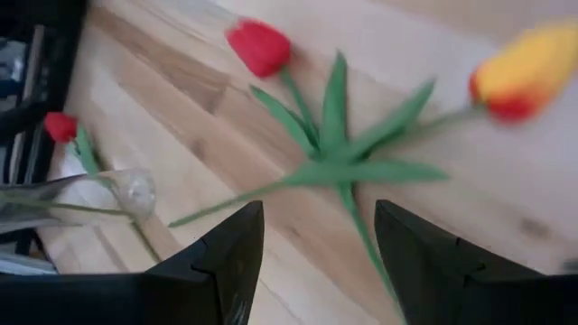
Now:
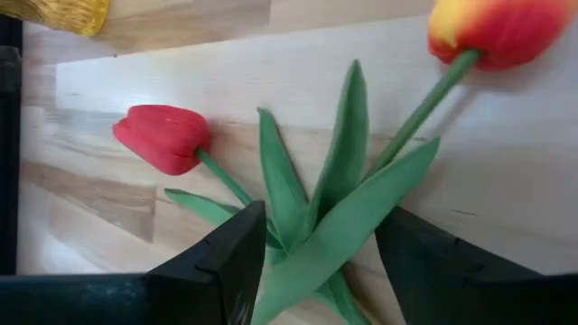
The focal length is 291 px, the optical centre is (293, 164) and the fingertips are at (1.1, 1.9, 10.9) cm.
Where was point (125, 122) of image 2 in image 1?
[238, 33]
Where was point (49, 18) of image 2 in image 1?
out of view
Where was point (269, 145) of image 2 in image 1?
[335, 83]
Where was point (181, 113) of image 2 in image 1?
[279, 37]
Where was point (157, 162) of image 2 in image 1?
[252, 66]
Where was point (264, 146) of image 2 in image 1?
[331, 82]
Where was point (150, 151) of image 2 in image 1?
[249, 57]
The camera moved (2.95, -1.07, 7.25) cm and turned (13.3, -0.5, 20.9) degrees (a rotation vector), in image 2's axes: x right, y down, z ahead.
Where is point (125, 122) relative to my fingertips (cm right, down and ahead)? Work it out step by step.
Match in image 1: (238, 33)
Lens distortion: small
Corrected for the turn = (238, 33) rotated by (-13.3, 0.5, -20.9) degrees = (215, 132)
Shift in x = 215 − 125 = 90 px
Pixels from centre = 215 − 293 = -78 px
Depth = (focal length × move right − pixels from centre × move ahead) ÷ shift = (291 × 2.95 − (-78) × 7.25) ÷ 90 = (858.45 − (-565.5)) ÷ 90 = 1423.95 ÷ 90 = 15.8 cm
Right of the camera = (x − centre x) × depth ÷ focal length = (125 − 293) × 15.8 ÷ 291 = -9.1 cm
Down from the camera = (y − centre y) × depth ÷ focal length = (122 − 164) × 15.8 ÷ 291 = -2.3 cm
Offset = (right, down, depth) − fingertips = (-9.1, -2.3, 15.8) − (1.1, 1.9, 10.9) = (-10.2, -4.2, 4.9) cm
Between the fingers? no
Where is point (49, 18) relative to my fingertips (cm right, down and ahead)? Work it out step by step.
Match in image 1: out of view, so can't triangulate
Depth ≈ 21.6 cm
Right of the camera ≈ -18.4 cm
Down from the camera ≈ -11.0 cm
Offset = (right, down, depth) − fingertips = (-18.4, -11.0, 21.6) − (1.1, 1.9, 10.9) = (-19.5, -12.9, 10.7) cm
Between the fingers? no
